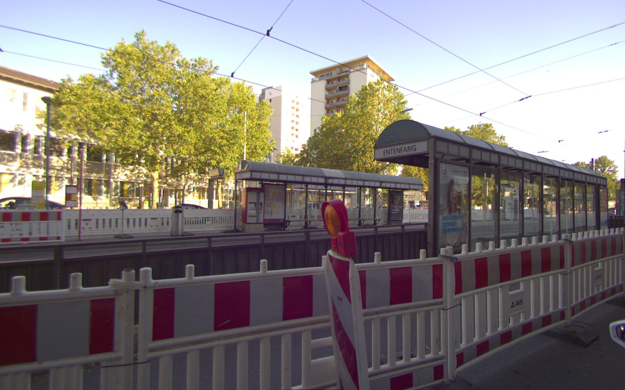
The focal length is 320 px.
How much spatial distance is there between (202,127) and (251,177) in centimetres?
2324

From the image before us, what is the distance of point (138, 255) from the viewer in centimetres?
843

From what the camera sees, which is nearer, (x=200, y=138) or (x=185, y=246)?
(x=185, y=246)

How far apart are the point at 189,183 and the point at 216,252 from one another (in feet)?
135

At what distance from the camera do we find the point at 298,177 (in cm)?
1472

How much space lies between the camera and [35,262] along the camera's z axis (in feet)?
24.2

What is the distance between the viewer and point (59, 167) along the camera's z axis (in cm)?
3272

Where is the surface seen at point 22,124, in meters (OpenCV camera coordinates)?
(-27.49, -6.54, 30.12)

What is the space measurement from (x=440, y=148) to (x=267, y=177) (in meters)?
9.32

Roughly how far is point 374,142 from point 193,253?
578 cm

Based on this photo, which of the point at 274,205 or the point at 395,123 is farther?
the point at 274,205

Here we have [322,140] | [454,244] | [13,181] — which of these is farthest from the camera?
[322,140]

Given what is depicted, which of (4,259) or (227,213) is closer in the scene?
(4,259)

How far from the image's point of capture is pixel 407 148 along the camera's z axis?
681cm

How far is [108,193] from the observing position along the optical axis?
37015 mm

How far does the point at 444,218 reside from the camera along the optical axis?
21.8ft

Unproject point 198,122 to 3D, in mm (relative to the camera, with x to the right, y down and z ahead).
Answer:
(-12716, -7848, 35054)

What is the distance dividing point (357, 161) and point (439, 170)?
3778 cm

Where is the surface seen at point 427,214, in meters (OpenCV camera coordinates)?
(2.26, 0.33, 6.42)

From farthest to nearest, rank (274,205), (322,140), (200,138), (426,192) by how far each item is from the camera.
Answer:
(322,140)
(200,138)
(274,205)
(426,192)

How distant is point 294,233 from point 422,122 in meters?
8.28

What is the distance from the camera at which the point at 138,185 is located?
132 feet

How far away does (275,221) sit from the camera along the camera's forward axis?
15.9 m
